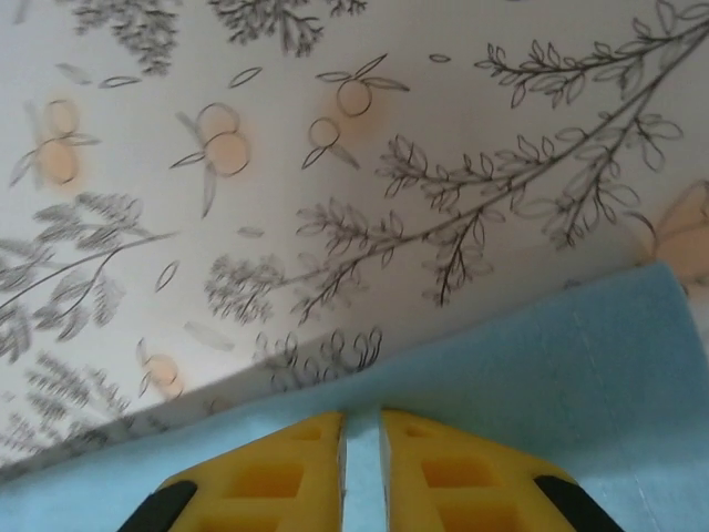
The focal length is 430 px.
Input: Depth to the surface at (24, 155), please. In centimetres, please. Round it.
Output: 11 cm.
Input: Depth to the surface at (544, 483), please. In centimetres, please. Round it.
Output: 6 cm.
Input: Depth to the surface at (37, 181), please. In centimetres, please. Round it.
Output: 11 cm.
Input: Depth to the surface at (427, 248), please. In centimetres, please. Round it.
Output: 9 cm.
